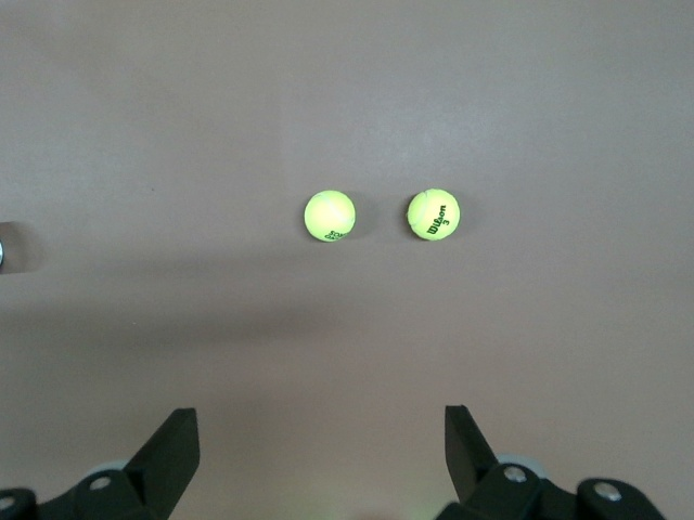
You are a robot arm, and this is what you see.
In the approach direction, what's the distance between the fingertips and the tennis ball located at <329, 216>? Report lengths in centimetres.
About 38.1 cm.

